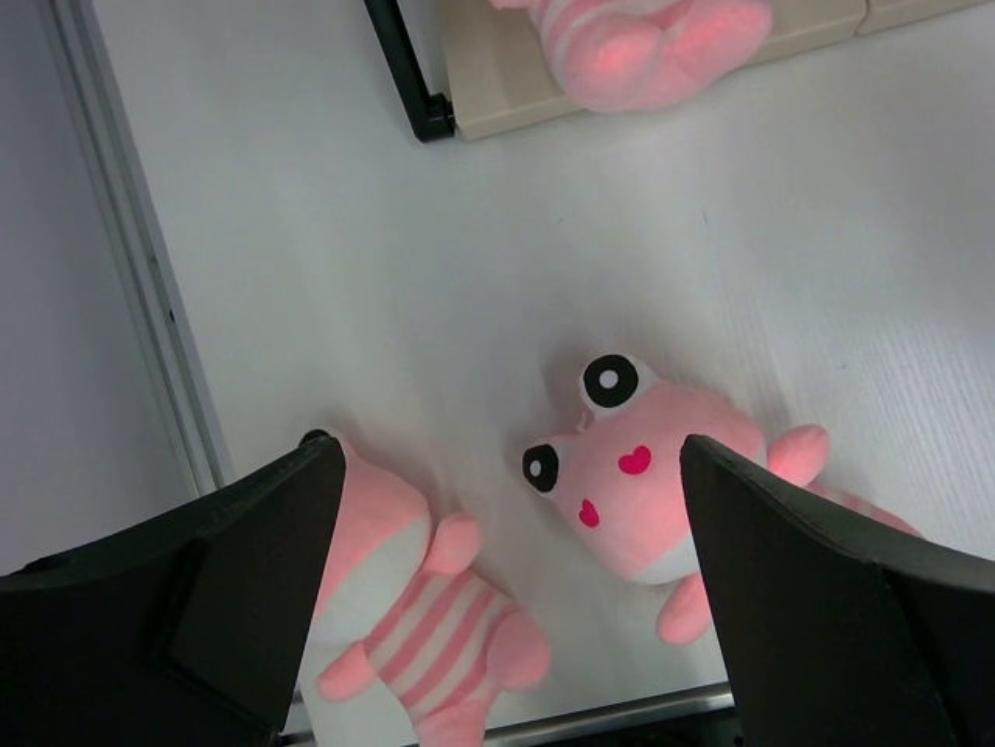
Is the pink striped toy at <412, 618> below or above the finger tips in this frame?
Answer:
Below
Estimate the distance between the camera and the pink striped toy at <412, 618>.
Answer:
Around 13.3 inches
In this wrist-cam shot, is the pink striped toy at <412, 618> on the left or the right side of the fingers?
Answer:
Left
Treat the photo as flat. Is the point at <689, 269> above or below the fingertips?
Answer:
Above
